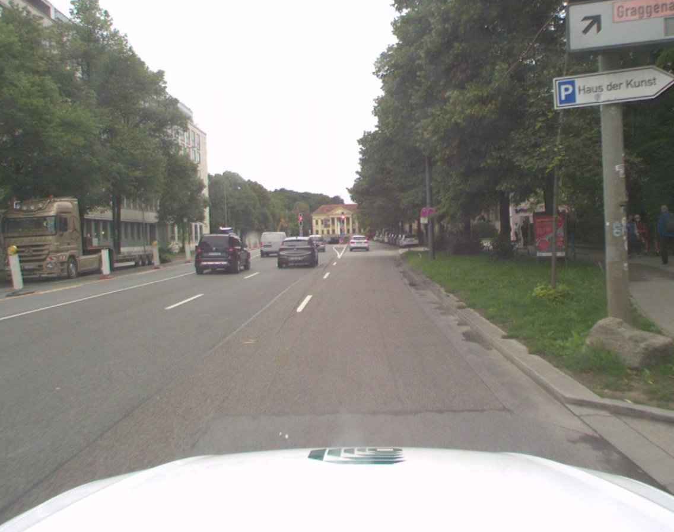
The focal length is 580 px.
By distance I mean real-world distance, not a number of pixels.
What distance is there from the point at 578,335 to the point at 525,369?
1193 mm

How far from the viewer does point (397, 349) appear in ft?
25.0

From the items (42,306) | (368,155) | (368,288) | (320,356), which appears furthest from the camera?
(368,155)

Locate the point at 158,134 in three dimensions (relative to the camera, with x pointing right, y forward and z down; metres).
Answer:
(-14.64, 46.96, -10.71)

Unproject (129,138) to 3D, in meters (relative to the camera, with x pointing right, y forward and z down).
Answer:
(-13.27, 36.61, -8.09)

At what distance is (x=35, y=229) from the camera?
25441mm

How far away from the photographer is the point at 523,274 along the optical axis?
607 inches

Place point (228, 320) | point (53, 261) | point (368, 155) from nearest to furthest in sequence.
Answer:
1. point (228, 320)
2. point (53, 261)
3. point (368, 155)

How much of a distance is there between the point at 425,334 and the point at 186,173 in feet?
130

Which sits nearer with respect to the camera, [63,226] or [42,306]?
[42,306]

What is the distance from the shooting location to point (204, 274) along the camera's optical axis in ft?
77.9

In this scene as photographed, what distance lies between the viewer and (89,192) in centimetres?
3107

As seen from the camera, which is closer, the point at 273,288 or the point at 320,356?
the point at 320,356

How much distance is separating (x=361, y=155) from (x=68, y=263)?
54.0 feet

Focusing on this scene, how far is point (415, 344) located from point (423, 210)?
17234 mm

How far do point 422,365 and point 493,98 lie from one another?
9.28 m

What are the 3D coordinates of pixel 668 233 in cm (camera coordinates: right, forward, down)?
(979, 1675, -97)

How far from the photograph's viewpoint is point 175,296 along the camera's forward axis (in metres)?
15.1

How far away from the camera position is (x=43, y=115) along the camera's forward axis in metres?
23.2

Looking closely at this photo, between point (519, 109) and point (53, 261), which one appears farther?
point (53, 261)

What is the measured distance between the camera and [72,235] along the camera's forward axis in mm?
27136

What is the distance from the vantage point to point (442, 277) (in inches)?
644

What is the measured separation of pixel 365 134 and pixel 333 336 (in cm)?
2609
